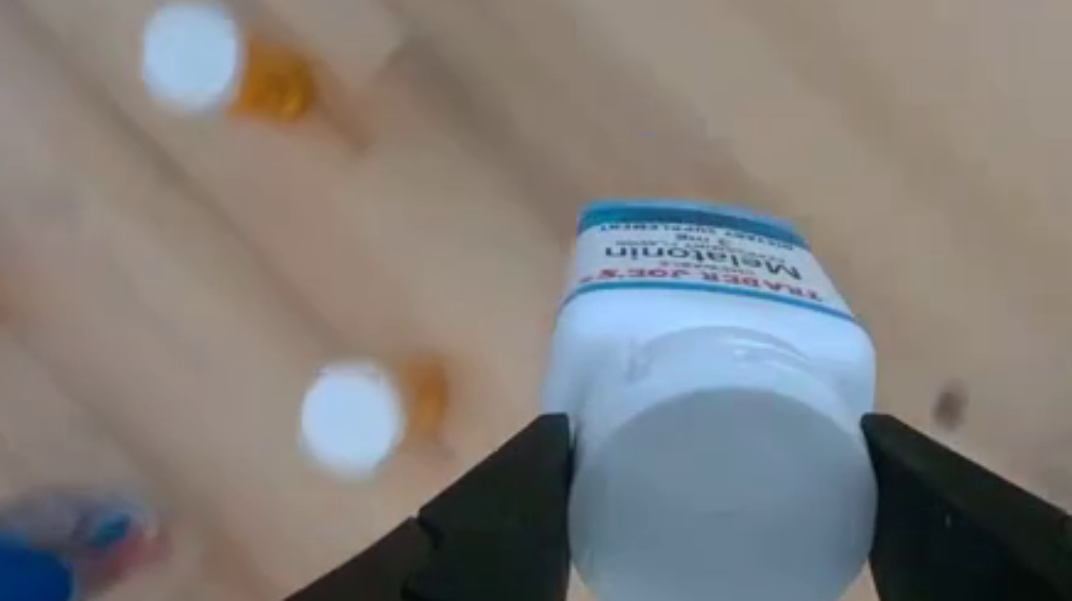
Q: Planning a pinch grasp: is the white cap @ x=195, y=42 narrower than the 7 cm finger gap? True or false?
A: True
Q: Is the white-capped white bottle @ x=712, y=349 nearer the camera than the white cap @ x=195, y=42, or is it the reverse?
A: The white-capped white bottle
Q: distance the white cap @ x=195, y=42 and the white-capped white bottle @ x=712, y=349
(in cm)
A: 33.3 cm
